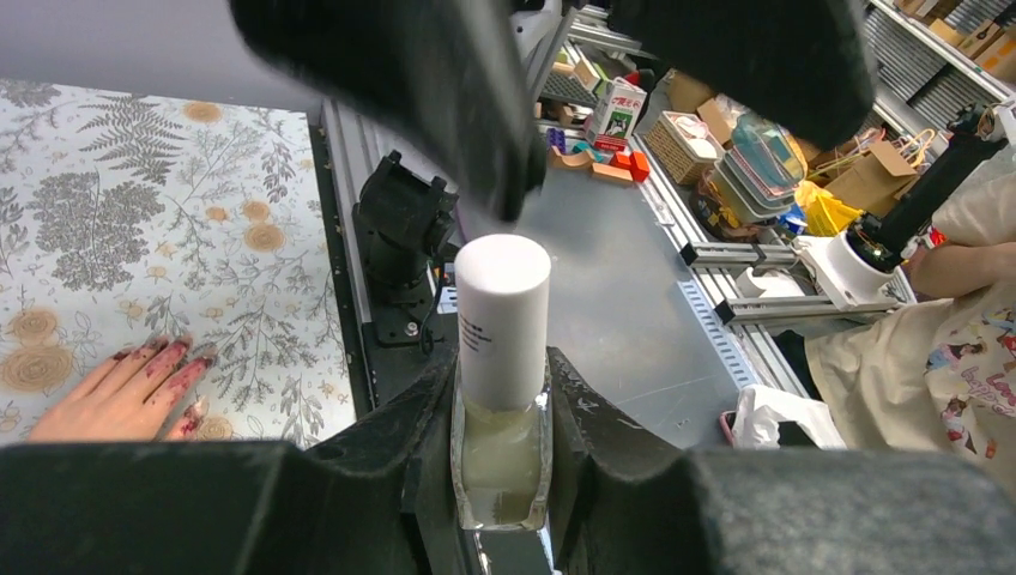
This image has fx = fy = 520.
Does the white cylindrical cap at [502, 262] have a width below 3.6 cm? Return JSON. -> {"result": true}
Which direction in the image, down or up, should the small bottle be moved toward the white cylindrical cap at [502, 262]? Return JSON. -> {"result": "up"}
